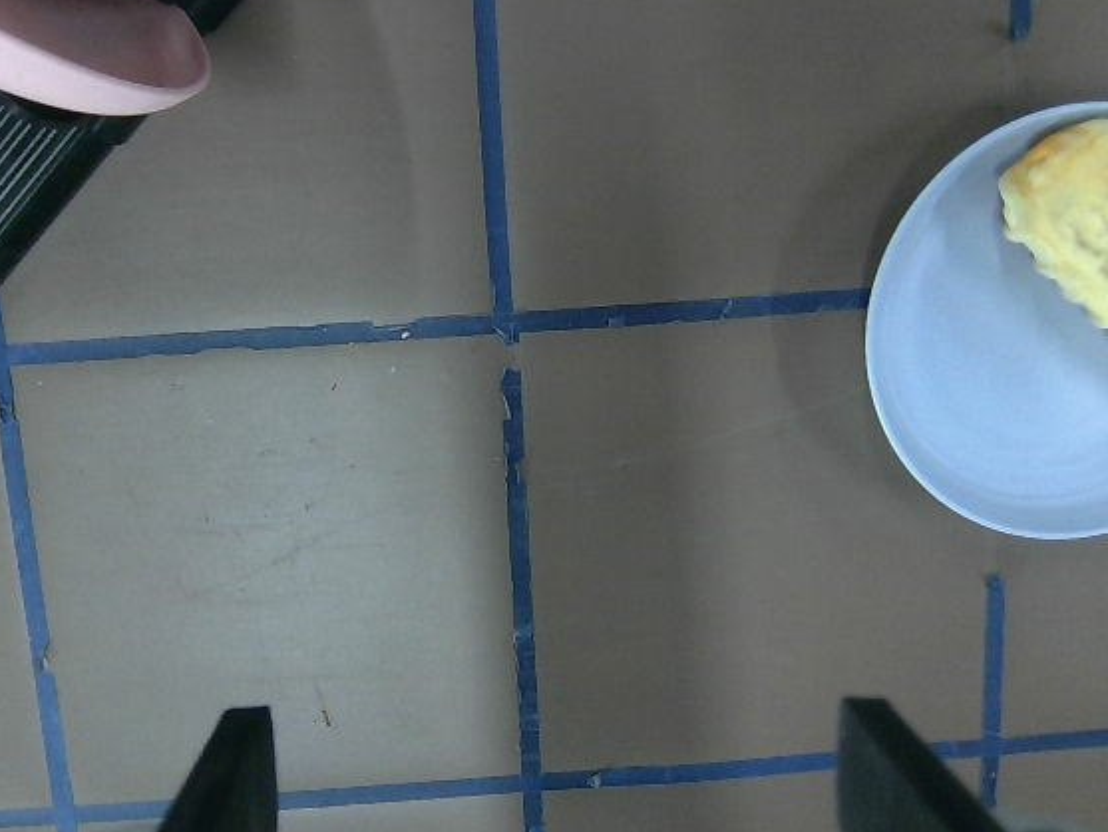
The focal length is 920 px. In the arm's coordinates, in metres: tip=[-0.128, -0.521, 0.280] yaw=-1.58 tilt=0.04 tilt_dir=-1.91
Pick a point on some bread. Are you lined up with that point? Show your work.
Bread: at (1053, 190)
Where the gripper would land: (487, 439)
Error right in the picture ≈ 0.243 m
Error up in the picture ≈ 0.110 m
Picture right, in the arm's axes = (cos(yaw), sin(yaw)) = (cos(-1.58), sin(-1.58)) = (-0.009, -1.000)
Picture up, in the arm's axes = (-sin(yaw), cos(yaw)) = (1.000, -0.009)
Move = error right × picture right + error up × picture up = 0.243 × (-0.009, -1.000) + 0.110 × (1.000, -0.009) = (0.108, -0.244) m
Goal = tip + move = (-0.128, -0.521) + (0.108, -0.244) = (-0.020, -0.765) m
Length of the move = √(0.108² + (-0.244)²) = 0.267 m
Lined up (within 0.02 m)? 0.267 ≥ 0.02, so no
